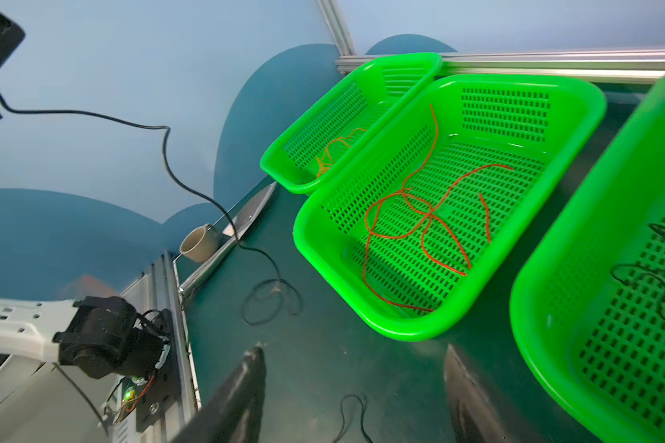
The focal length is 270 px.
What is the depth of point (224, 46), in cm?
65.6
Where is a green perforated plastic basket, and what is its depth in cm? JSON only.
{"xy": [522, 122], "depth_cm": 40.6}
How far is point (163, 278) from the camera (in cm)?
66.4
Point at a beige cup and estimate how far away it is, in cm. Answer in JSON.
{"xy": [200, 243], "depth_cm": 59.0}
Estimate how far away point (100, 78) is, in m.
0.557
